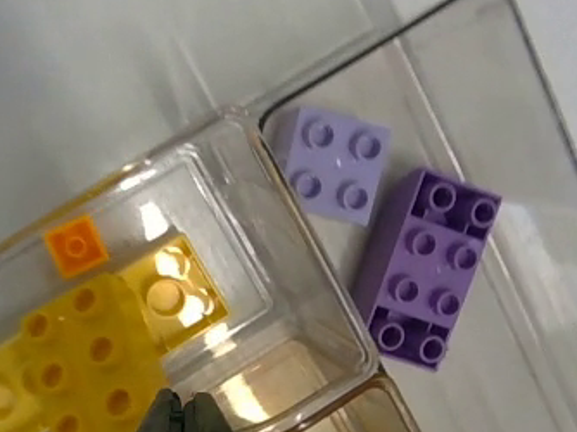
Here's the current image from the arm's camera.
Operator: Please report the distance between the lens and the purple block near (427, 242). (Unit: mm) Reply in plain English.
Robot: The depth of the purple block near (427, 242) is 221 millimetres.
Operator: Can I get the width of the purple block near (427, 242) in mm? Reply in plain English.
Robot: A gripper closing on the purple block near (427, 242) needs an opening of about 36 millimetres.
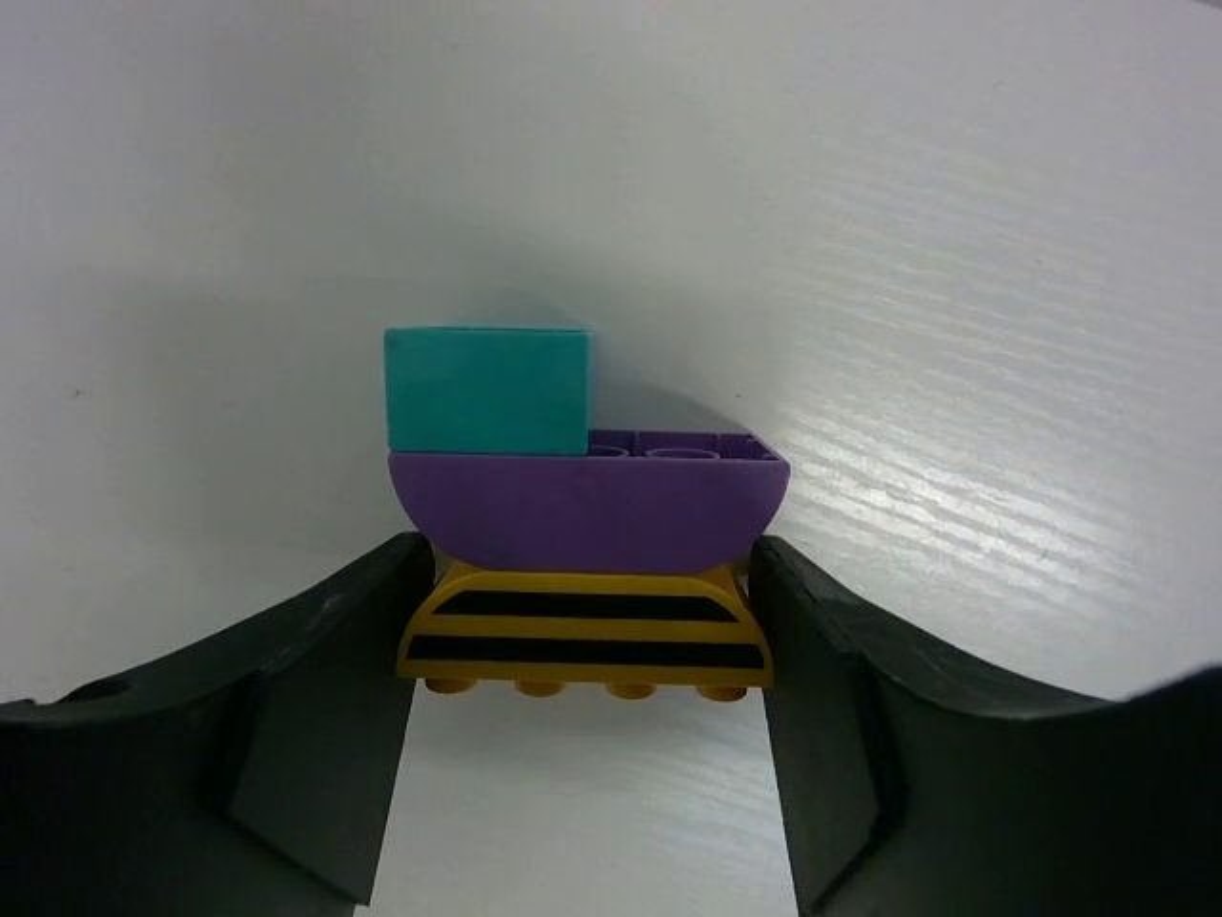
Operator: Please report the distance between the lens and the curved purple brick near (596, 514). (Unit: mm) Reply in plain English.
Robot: The depth of the curved purple brick near (596, 514) is 117 millimetres.
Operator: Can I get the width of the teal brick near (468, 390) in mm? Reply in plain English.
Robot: A gripper closing on the teal brick near (468, 390) needs an opening of about 19 millimetres.
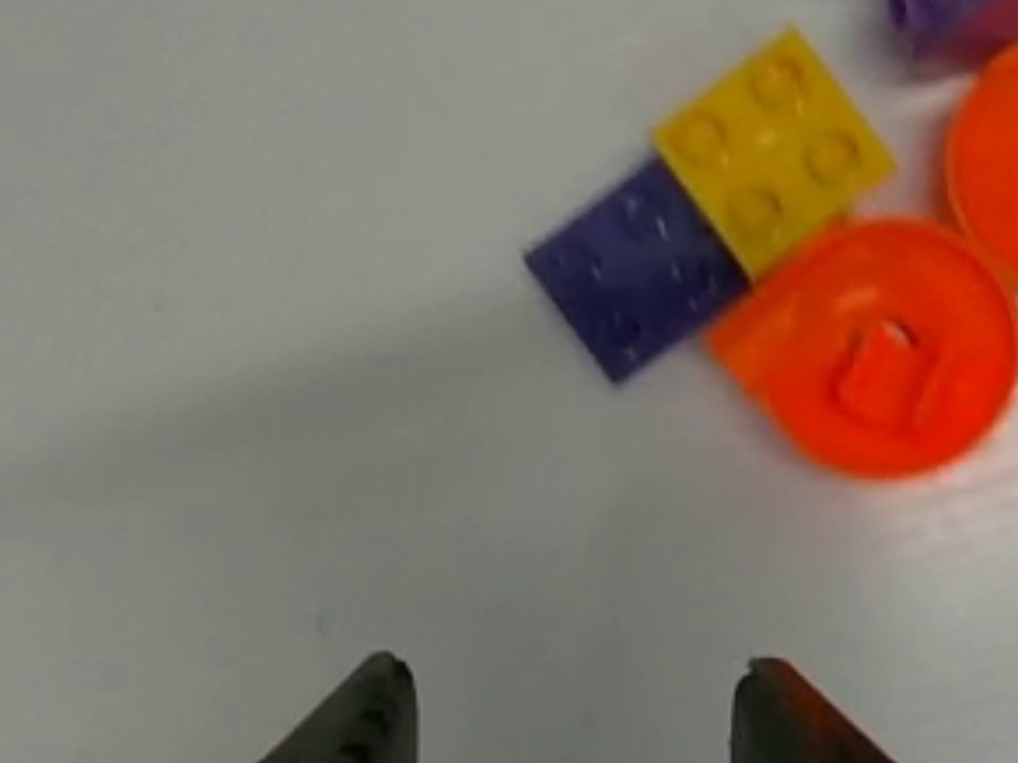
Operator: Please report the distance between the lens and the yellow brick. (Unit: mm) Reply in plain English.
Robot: The depth of the yellow brick is 235 millimetres.
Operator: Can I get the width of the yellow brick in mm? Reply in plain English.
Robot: A gripper closing on the yellow brick needs an opening of about 30 millimetres.
